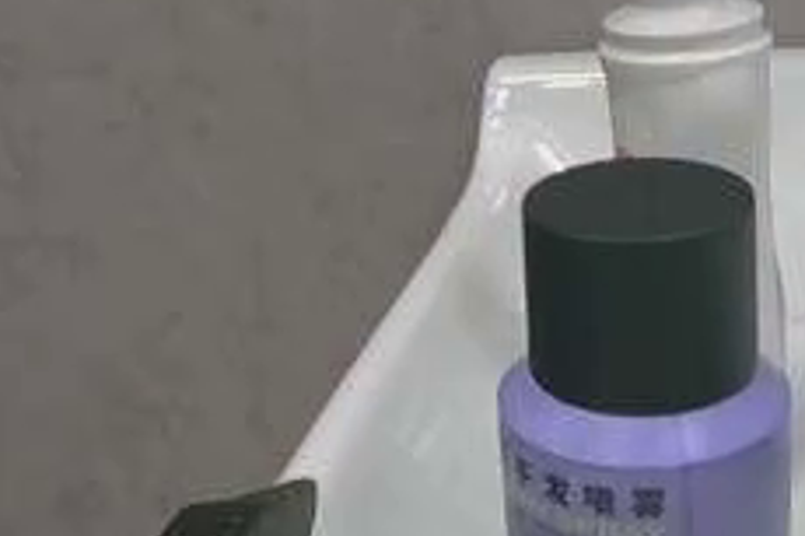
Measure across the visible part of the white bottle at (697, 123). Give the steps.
Actual size ~ 3.5 cm
Edges: (613, 127), (771, 120)
Size in the image = sqrt((771 - 613)**2 + (127 - 120)**2) = 158 px
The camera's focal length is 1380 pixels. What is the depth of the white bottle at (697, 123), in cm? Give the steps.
Depth = focal length * actual size / size in the image = 1380 * 3.5 / 158 = 30.6 cm
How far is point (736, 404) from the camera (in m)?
0.192
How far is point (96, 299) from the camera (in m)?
0.555
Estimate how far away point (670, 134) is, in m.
0.302
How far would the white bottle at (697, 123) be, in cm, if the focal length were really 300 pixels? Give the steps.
Depth = focal length * actual size / size in the image = 300 * 3.5 / 158 = 6.6 cm
